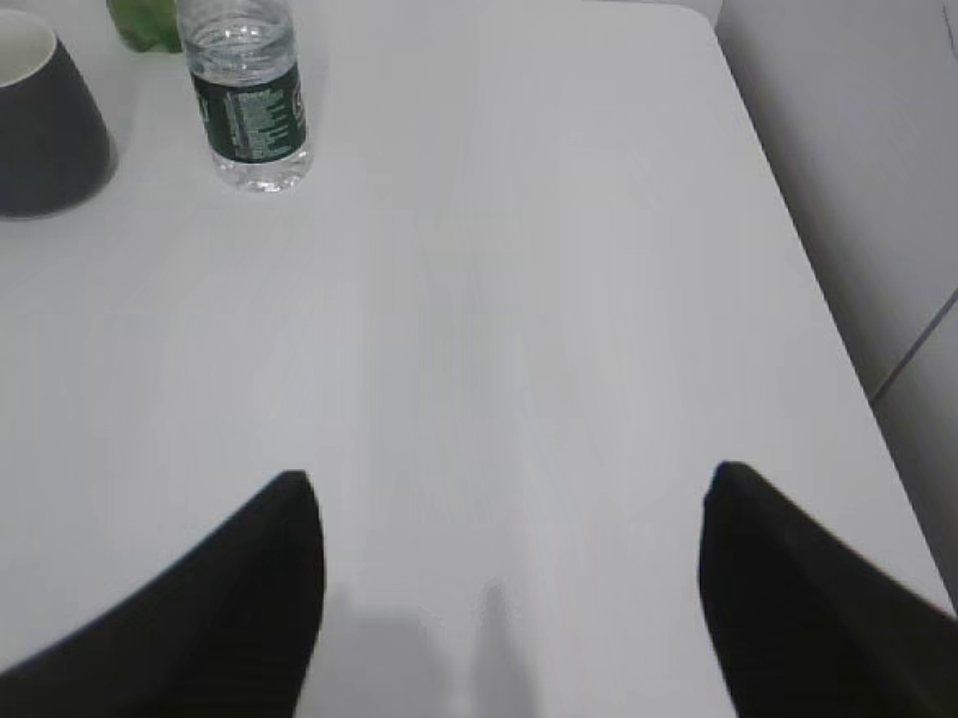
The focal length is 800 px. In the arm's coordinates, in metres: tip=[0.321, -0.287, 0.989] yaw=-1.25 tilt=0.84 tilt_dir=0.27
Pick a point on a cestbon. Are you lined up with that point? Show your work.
Cestbon: pixel (246, 95)
Where the gripper would land if it went straight down: (479, 648)
Error right in the picture ≈ -0.122 m
Error up in the picture ≈ 0.269 m
Picture right, in the arm's axes = (cos(yaw), sin(yaw)) = (cos(-1.25), sin(-1.25)) = (0.315, -0.949)
Picture up, in the arm's axes = (-sin(yaw), cos(yaw)) = (0.949, 0.315)
Move = error right × picture right + error up × picture up = -0.122 × (0.315, -0.949) + 0.269 × (0.949, 0.315) = (0.217, 0.201) m
Target = tip + move = (0.321, -0.287) + (0.217, 0.201) = (0.538, -0.086) m
Distance to move = √(0.217² + 0.201²) = 0.296 m
Lined up (within 0.02 m)? 0.296 ≥ 0.02, so no
